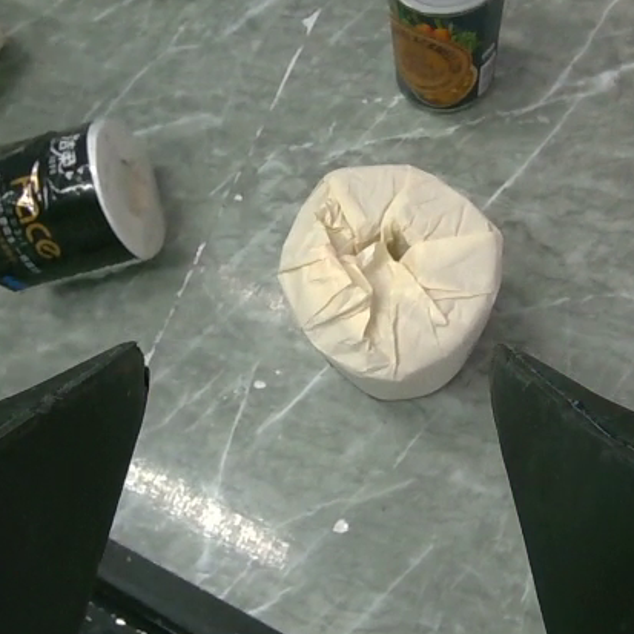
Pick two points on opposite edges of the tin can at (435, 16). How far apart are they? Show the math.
Actual size ≈ 6.6 cm
Endpoints: (392, 16), (501, 16)
Size in pixels = 501 − 392 = 109 px
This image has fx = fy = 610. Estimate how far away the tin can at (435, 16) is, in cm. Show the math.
Depth = focal length × actual size ÷ size in pixels = 610 × 6.6 ÷ 109 = 36.9 cm
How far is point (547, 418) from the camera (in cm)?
10.9
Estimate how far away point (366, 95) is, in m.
0.464
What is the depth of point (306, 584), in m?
0.376
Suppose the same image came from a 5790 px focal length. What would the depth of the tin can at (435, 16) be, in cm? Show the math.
Depth = focal length × actual size ÷ size in pixels = 5790 × 6.6 ÷ 109 = 350.6 cm
